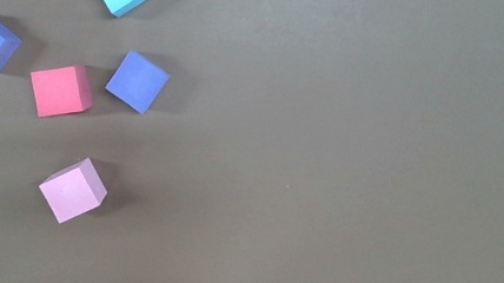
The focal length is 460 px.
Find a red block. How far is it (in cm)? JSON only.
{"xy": [60, 90], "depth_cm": 59.3}
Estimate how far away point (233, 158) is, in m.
0.660
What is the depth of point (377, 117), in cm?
64.5
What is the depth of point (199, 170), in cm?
66.3
